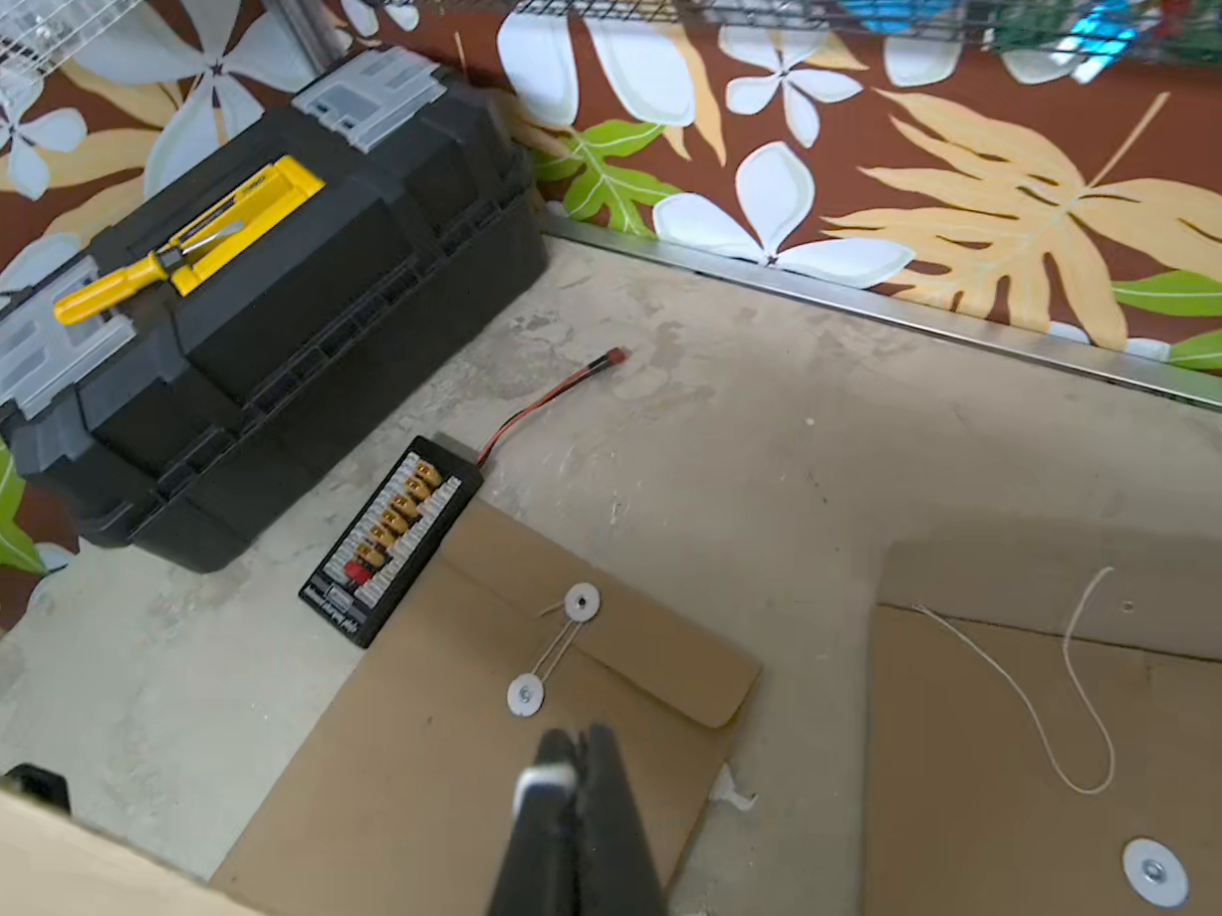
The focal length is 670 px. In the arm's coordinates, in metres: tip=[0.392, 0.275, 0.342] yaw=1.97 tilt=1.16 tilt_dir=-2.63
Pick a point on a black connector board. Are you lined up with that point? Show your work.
Black connector board: pixel (390, 538)
Where the gripper would land, going straight down: (736, 915)
Offset right in the image ≈ -0.220 m
Offset up in the image ≈ 0.209 m
Image right, in the arm's axes = (cos(yaw), sin(yaw)) = (cos(1.97), sin(1.97)) = (-0.389, 0.921)
Image up, in the arm's axes = (-sin(yaw), cos(yaw)) = (-0.921, -0.389)
Move = offset right × image right + offset up × image up = -0.220 × (-0.389, 0.921) + 0.209 × (-0.921, -0.389) = (-0.107, -0.284) m
New position = tip + move = (0.392, 0.275) + (-0.107, -0.284) = (0.285, -0.009) m
Distance to move = √((-0.107)² + (-0.284)²) = 0.303 m
Lined up (within 0.02 m)? 0.303 ≥ 0.02, so no
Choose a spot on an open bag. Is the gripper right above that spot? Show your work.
Open bag: pixel (1171, 823)
Where the gripper would land, going straight down: (736, 915)
Offset right in the image ≈ 0.205 m
Offset up in the image ≈ 0.032 m
Image right, in the arm's axes = (cos(yaw), sin(yaw)) = (cos(1.97), sin(1.97)) = (-0.389, 0.921)
Image up, in the arm's axes = (-sin(yaw), cos(yaw)) = (-0.921, -0.389)
Move = offset right × image right + offset up × image up = 0.205 × (-0.389, 0.921) + 0.032 × (-0.921, -0.389) = (-0.109, 0.176) m
New position = tip + move = (0.392, 0.275) + (-0.109, 0.176) = (0.283, 0.451) m
Distance to move = √((-0.109)² + 0.176²) = 0.207 m
Lined up (within 0.02 m)? 0.207 ≥ 0.02, so no
